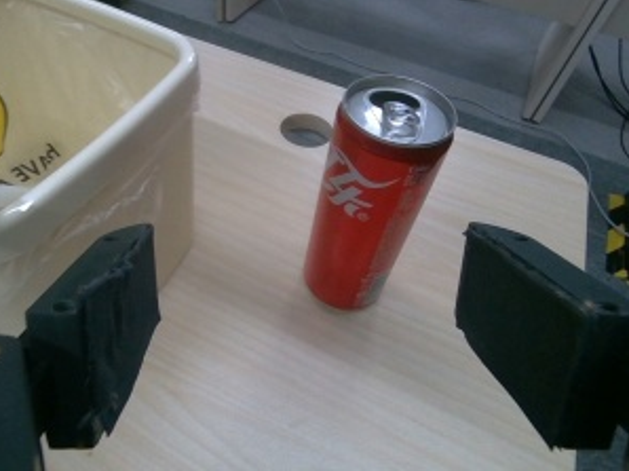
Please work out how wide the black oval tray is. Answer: Can't see any black oval tray
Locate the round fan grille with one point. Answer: No round fan grille in this image
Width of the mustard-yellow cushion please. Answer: No mustard-yellow cushion in this image
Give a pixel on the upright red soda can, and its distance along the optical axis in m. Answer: x=372, y=203, 0.227 m
